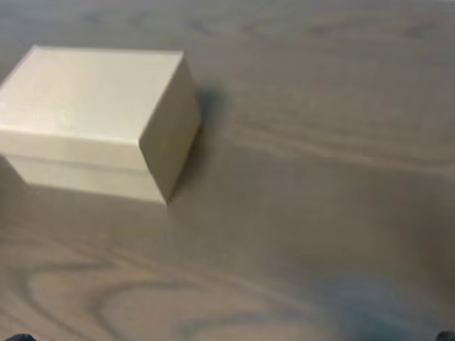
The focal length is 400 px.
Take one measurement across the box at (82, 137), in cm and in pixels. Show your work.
Actual size ≈ 15.9 cm
Opposite edges: (75, 189), (94, 49)
Apparent size = sqrt((94 - 75)^2 + (189 - 49)^2) = 141 px
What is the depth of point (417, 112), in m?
0.465
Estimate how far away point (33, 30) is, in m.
0.691
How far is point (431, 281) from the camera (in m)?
0.355
